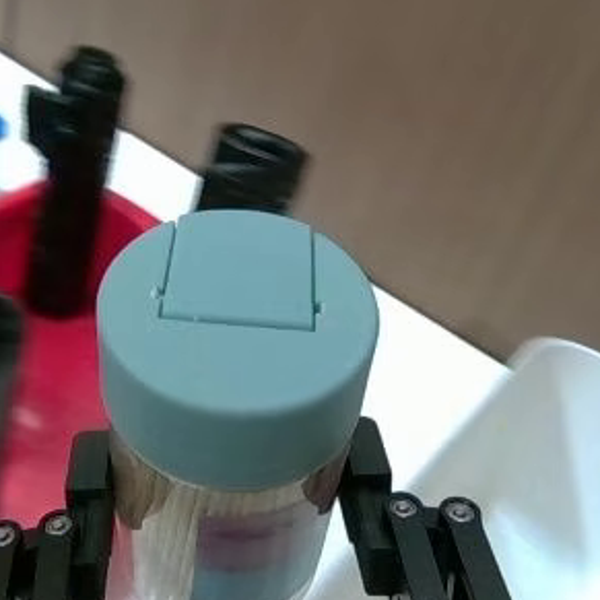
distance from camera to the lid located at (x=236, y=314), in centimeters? Looks like 13.0 cm.
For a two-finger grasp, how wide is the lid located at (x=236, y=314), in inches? Around 1.7 in, I'd say.
